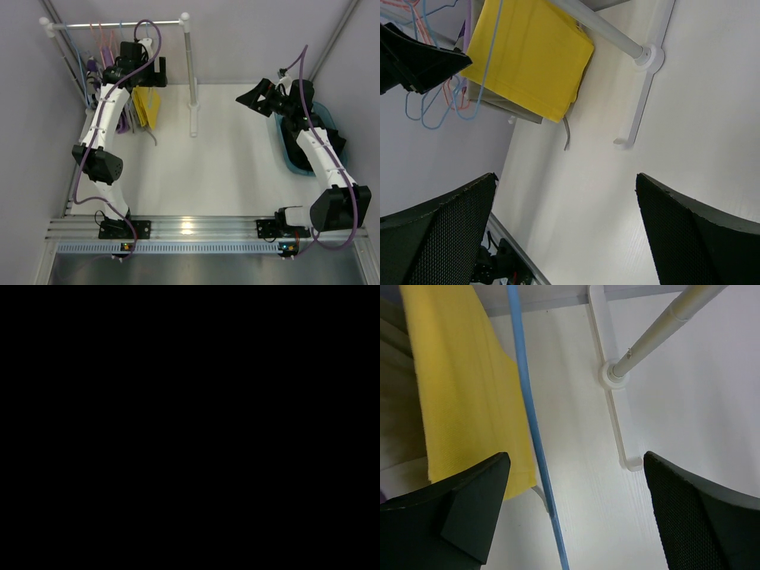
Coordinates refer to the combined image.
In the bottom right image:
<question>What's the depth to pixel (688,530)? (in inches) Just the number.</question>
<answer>3.5</answer>
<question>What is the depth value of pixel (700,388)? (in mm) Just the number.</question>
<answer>482</answer>
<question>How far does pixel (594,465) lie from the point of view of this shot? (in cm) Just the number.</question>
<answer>44.9</answer>
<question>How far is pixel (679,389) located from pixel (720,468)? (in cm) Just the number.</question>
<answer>18.5</answer>
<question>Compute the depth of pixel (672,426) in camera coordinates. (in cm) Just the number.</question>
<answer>47.1</answer>
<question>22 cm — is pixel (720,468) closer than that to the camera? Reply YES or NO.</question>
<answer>NO.</answer>
